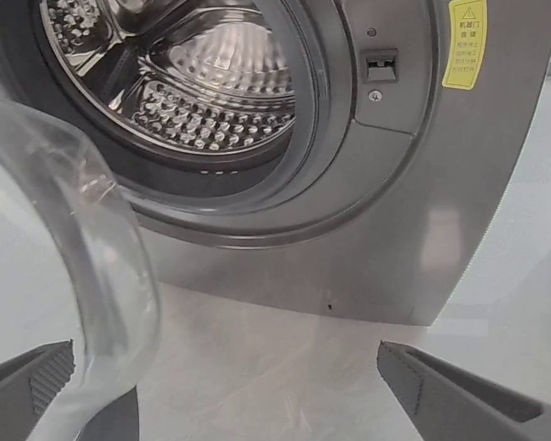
depth of the spot at pixel (346, 437)
Answer in centimetres. Roughly is fine. Don't use digits.
forty-five centimetres
what is distance between the spot at pixel (361, 43) and the spot at pixel (303, 388)
Answer in centimetres. Roughly is fine. Don't use digits.
fifty centimetres
Find the depth of the spot at pixel (388, 155). Answer in centimetres. Roughly is fine. Don't use digits.
twenty-three centimetres
How far do you reckon the spot at pixel (237, 435) is from the spot at pixel (401, 19)? Answer in centimetres. Roughly is fine. Don't use digits.
fifty-seven centimetres
What is the direct line distance between the spot at pixel (388, 155) and the spot at pixel (257, 144)? Answer in centimetres. Roughly is fine. Don't use digits.
seventeen centimetres
